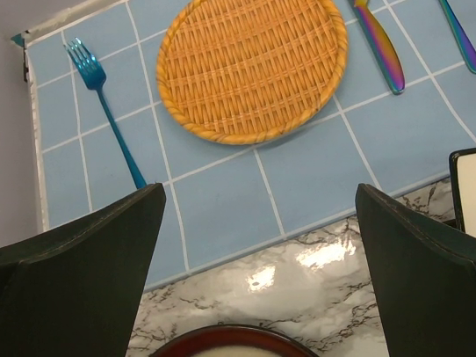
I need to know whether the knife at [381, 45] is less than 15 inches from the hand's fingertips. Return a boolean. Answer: True
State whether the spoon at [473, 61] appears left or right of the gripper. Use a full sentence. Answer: To bring the tool in line with the spoon at [473, 61], nudge it right.
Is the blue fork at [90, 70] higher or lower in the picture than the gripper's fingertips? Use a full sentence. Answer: The blue fork at [90, 70] is higher in the picture.
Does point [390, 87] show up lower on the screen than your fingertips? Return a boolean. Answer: False.
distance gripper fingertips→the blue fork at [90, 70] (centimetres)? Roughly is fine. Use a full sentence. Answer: From the fingertips, the distance to the blue fork at [90, 70] comes to 30 centimetres.
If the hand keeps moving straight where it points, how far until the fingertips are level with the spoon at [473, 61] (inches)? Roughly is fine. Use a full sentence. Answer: Ignoring sideways offset, the spoon at [473, 61] is ahead of the fingertips along the gripper's pointing direction by 6 inches.
